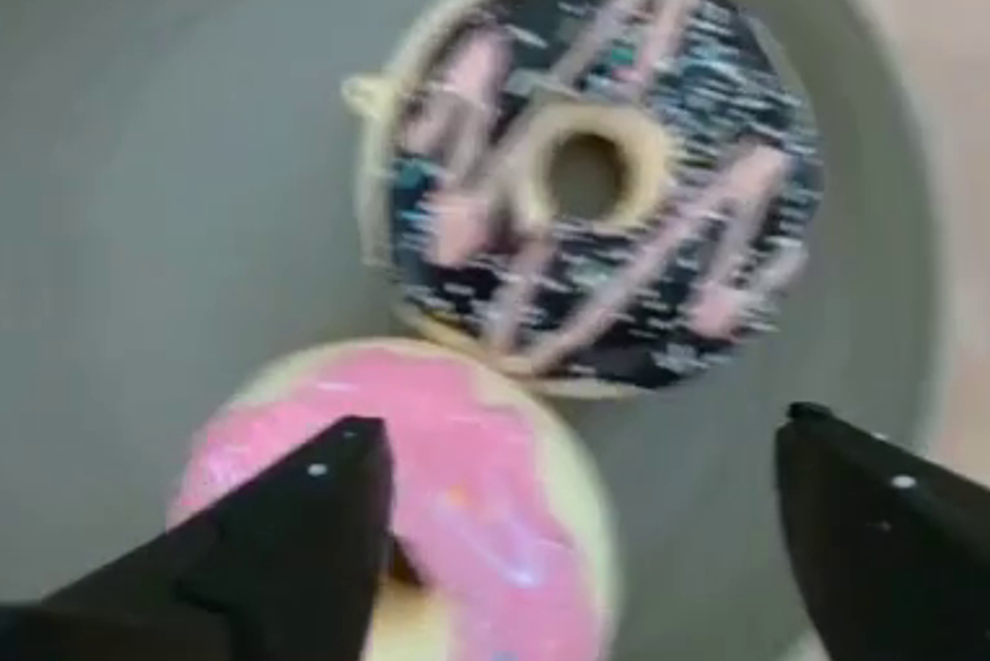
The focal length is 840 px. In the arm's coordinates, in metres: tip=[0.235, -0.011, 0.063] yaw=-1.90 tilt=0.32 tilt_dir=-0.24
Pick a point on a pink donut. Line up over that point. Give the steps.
Pink donut: at (444, 522)
Going straight down, the gripper lands at: (567, 385)
Gap right in the picture: about -0.021 m
Gap up in the picture: about -0.022 m
Picture right, in the arm's axes = (cos(yaw), sin(yaw)) = (cos(-1.90), sin(-1.90)) = (-0.323, -0.946)
Picture up, in the arm's axes = (-sin(yaw), cos(yaw)) = (0.946, -0.323)
Move = gap right * picture right + gap up * picture up = -0.021 * (-0.323, -0.946) + (-0.022) * (0.946, -0.323) = (-0.014, 0.027) m
Goal = tip + move = (0.235, -0.011) + (-0.014, 0.027) = (0.221, 0.016) m
Distance to move = sqrt((-0.014)^2 + 0.027^2) = 0.030 m
Lined up already (within 0.02 m)? 0.030 >= 0.02, so no
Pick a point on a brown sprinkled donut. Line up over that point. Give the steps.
Brown sprinkled donut: at (594, 172)
Going straight down, the gripper lands at: (567, 385)
Gap right in the picture: about 0.005 m
Gap up in the picture: about 0.040 m
Picture right, in the arm's axes = (cos(yaw), sin(yaw)) = (cos(-1.90), sin(-1.90)) = (-0.323, -0.946)
Picture up, in the arm's axes = (-sin(yaw), cos(yaw)) = (0.946, -0.323)
Move = gap right * picture right + gap up * picture up = 0.005 * (-0.323, -0.946) + 0.040 * (0.946, -0.323) = (0.036, -0.018) m
Goal = tip + move = (0.235, -0.011) + (0.036, -0.018) = (0.271, -0.029) m
Distance to move = sqrt(0.036^2 + (-0.018)^2) = 0.040 m
Lined up already (within 0.02 m)? 0.040 >= 0.02, so no
